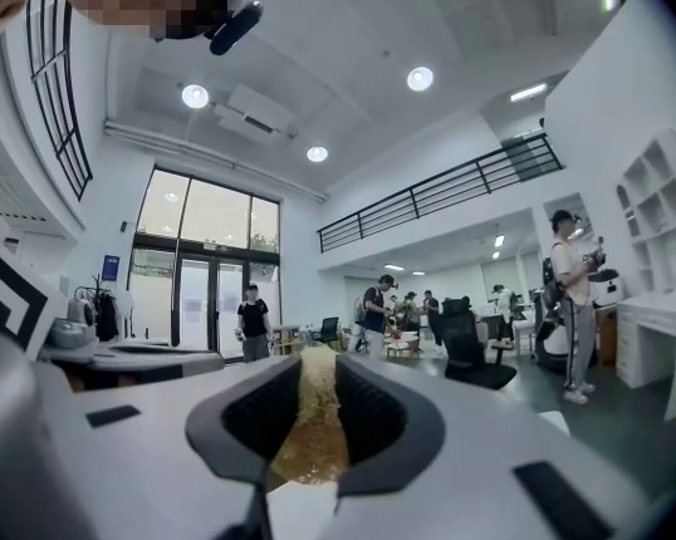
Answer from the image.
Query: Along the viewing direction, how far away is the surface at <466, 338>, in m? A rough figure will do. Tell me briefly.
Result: I'd estimate 1.7 meters.
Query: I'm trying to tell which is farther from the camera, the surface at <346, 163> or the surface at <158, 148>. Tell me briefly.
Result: I think the surface at <346, 163>.
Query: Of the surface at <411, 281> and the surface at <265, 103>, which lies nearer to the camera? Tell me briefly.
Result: The surface at <265, 103> is the nearer one.
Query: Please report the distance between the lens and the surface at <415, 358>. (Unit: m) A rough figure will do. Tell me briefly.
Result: It's 3.7 meters away.
